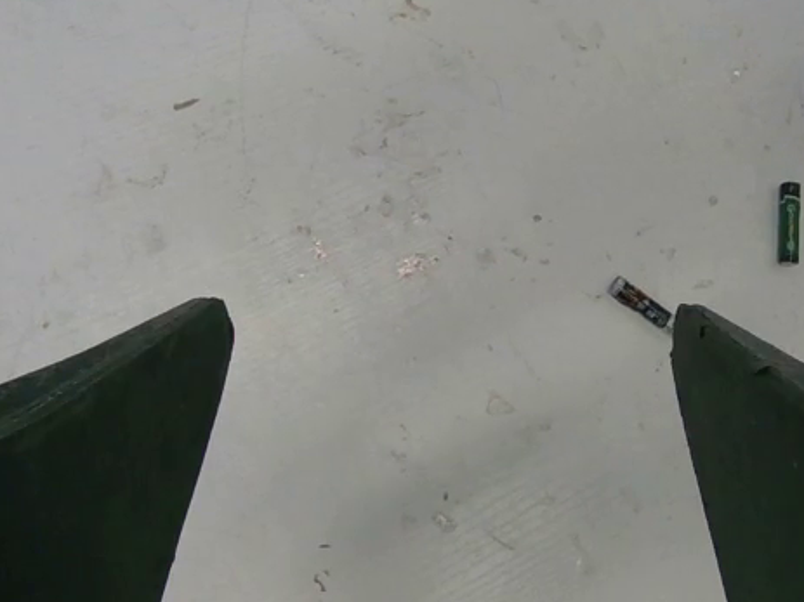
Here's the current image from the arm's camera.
> Should someone behind the camera, looking the same way, grab the green-black battery @ (789, 212) with their right or left hand to avoid reaching across their body?
right
> If the image's left-right axis were kept as is, which side of the dark battery @ (629, 297) would the green-black battery @ (789, 212) be on: right or left?
right
> The dark battery @ (629, 297) would fall on which page of a book spread, left or right, if the image is printed as-is?
right
